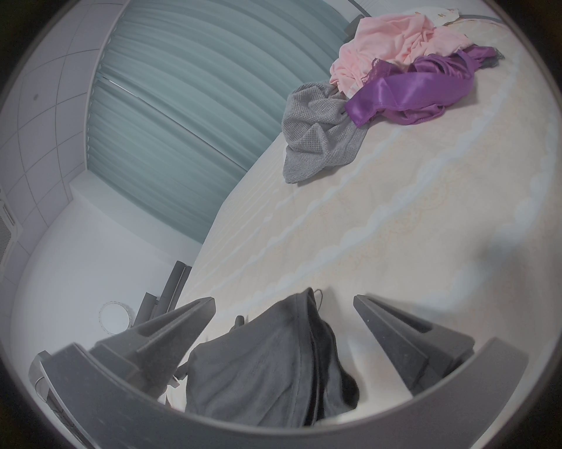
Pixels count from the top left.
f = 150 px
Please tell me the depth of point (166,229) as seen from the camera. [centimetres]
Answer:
211.8 centimetres.
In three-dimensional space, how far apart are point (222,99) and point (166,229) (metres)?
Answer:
2.087 metres.
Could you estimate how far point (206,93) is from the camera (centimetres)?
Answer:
99.1 centimetres.
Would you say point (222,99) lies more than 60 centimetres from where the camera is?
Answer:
Yes.
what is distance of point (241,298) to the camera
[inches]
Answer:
8.7 inches.
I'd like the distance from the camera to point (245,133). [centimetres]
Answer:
127.2 centimetres.
